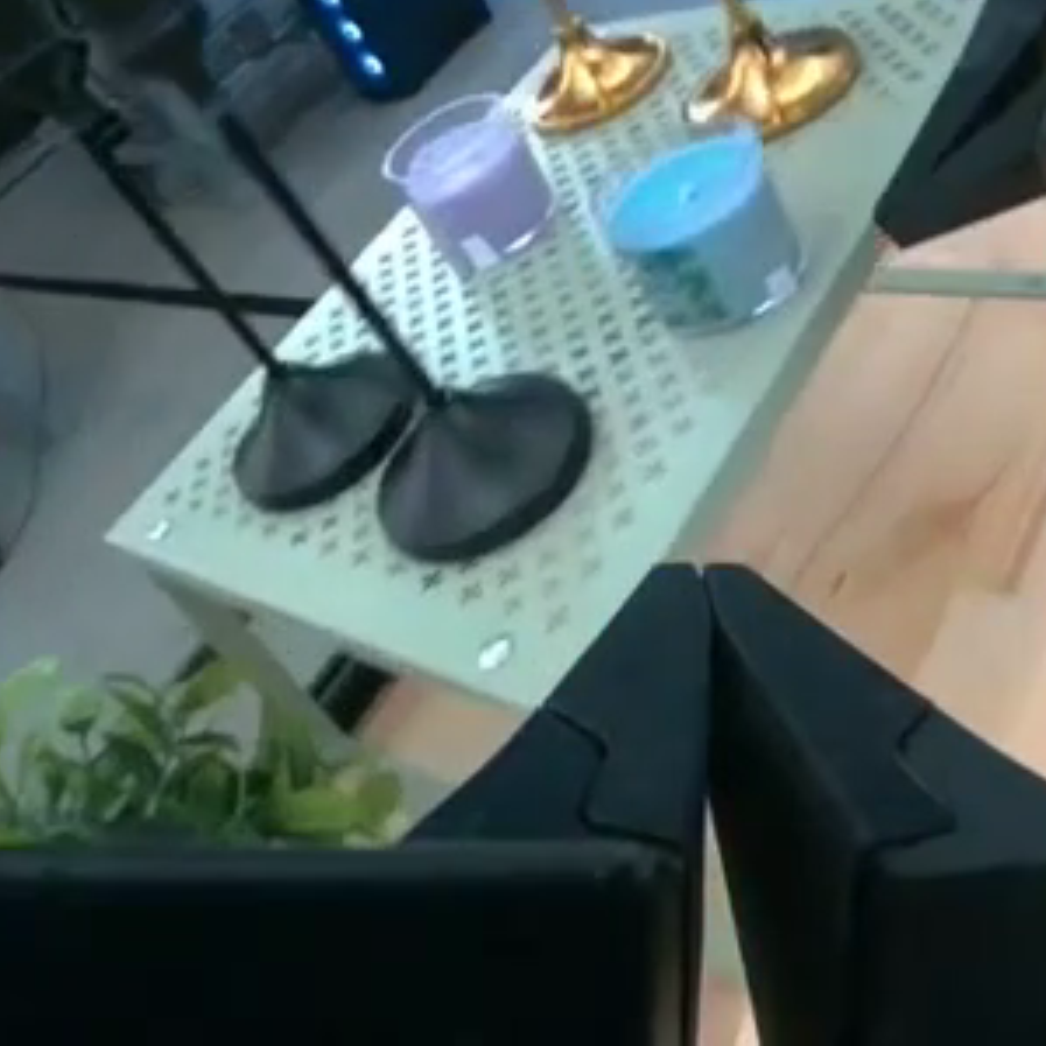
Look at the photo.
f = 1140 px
narrower than 9.2cm, the purple candle? Yes or no? yes
The purple candle is how far from the camera? Roughly is fine. 41cm
